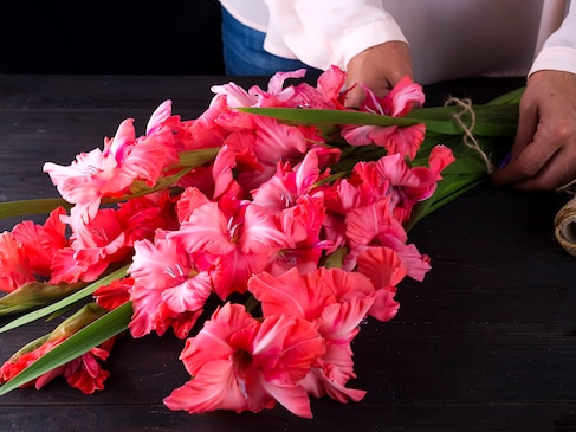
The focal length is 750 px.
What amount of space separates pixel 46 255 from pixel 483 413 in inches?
18.6

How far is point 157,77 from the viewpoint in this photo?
127 cm

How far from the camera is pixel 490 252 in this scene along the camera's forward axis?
90 cm

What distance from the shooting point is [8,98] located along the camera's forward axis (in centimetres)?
122

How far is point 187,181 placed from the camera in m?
0.77

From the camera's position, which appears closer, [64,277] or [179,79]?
[64,277]

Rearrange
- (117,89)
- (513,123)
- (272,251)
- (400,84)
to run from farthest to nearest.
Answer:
1. (117,89)
2. (513,123)
3. (400,84)
4. (272,251)

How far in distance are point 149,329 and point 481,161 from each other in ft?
1.70

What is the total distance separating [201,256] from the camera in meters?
0.69

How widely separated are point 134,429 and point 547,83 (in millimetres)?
664

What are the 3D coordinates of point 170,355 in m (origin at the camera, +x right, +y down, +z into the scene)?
(-0.12, 0.14, 0.76)

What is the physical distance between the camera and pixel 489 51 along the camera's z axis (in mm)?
1253

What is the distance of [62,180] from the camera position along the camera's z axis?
27.9 inches

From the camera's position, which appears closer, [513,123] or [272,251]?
[272,251]

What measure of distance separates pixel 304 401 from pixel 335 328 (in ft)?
0.22

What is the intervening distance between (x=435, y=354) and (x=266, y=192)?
9.4 inches

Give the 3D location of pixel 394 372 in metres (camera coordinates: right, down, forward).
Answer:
(0.10, 0.15, 0.74)

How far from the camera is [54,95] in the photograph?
1.23 meters

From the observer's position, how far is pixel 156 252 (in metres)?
0.69

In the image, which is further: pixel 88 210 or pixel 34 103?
pixel 34 103

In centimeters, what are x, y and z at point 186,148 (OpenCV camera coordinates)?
(-10, -7, 78)

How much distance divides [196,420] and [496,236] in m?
0.44

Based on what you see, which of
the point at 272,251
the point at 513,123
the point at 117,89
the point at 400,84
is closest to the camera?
the point at 272,251
